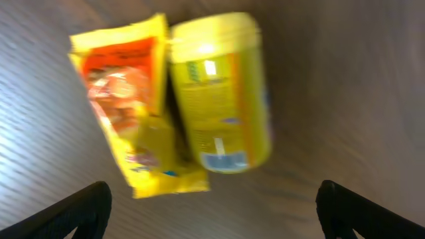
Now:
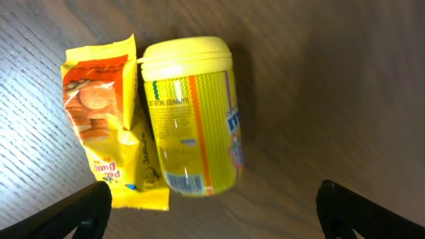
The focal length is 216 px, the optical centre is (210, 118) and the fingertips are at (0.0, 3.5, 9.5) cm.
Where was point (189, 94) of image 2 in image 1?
[229, 73]
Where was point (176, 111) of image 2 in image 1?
[215, 91]
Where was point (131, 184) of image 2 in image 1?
[167, 171]
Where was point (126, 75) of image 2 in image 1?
[155, 58]
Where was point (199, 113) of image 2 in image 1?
[240, 91]
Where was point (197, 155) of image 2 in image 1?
[238, 133]
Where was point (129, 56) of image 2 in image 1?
[155, 37]
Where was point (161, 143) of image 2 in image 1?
[198, 126]
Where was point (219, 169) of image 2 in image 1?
[257, 145]
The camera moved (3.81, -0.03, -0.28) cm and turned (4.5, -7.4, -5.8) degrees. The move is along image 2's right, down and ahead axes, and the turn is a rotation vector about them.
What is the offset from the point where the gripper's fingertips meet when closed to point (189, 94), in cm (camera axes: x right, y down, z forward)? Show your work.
Match in image 1: (229, 73)
Lens distortion: small
Corrected for the turn = (229, 73) rotated by (-4.5, 7.4, 5.8) degrees = (261, 93)
Disparity in x = 261 − 189 = 72 px
Pixels from centre = 261 − 210 = 51 px
Depth = (focal length × move right − pixels from centre × move ahead) / disparity = (216 × 3.81 − 51 × (-0.28)) / 72 = (822.96 − (-14.28)) / 72 = 837.24 / 72 = 11.6 cm
Right of the camera = (x − centre x) × depth / focal length = (189 − 210) × 11.6 / 216 = -1.1 cm
Down from the camera = (y − centre y) × depth / focal length = (94 − 118) × 11.6 / 216 = -1.3 cm
From the fingertips = (right, down, depth) − fingertips = (-1.1, -1.3, 11.6) − (0.0, 3.5, 9.5) = (-1.1, -4.8, 2.1) cm
Would closing now pinch that exact spot? no
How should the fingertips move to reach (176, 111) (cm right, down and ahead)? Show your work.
Match in image 1: (215, 91)
Lens distortion: small
Corrected for the turn = (215, 91) rotated by (-4.5, 7.4, 5.8) degrees = (245, 110)
Disparity in x = 245 − 176 = 69 px
Pixels from centre = 245 − 210 = 35 px
Depth = (focal length × move right − pixels from centre × move ahead) / disparity = (216 × 3.81 − 35 × (-0.28)) / 69 = (822.96 − (-9.8)) / 69 = 832.76 / 69 = 12.1 cm
Right of the camera = (x − centre x) × depth / focal length = (176 − 210) × 12.1 / 216 = -1.9 cm
Down from the camera = (y − centre y) × depth / focal length = (111 − 118) × 12.1 / 216 = -0.4 cm
From the fingertips = (right, down, depth) − fingertips = (-1.9, -0.4, 12.1) − (0.0, 3.5, 9.5) = (-1.9, -3.9, 2.6) cm
Would closing now pinch that exact spot? no
